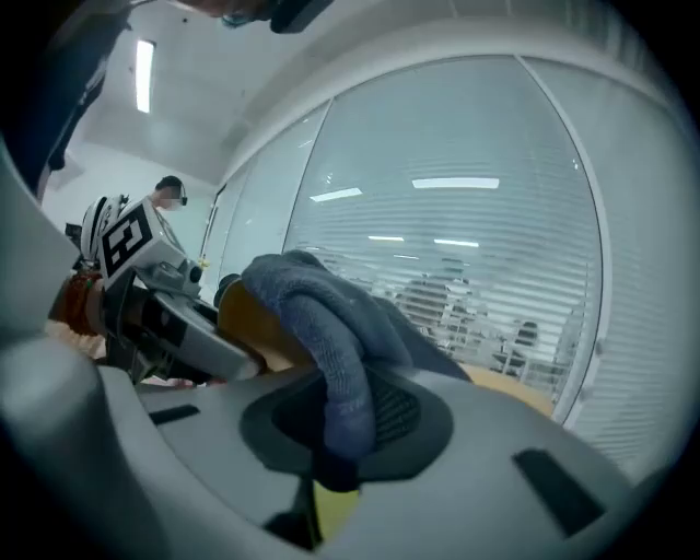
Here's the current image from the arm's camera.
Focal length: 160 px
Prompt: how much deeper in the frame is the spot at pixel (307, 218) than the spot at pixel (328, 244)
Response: 0.089 meters

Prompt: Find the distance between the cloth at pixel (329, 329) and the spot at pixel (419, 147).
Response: 0.604 meters

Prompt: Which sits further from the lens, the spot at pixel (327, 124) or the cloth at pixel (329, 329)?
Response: the spot at pixel (327, 124)

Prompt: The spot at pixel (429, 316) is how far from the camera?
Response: 0.370 meters

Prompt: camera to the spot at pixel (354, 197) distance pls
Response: 0.544 meters

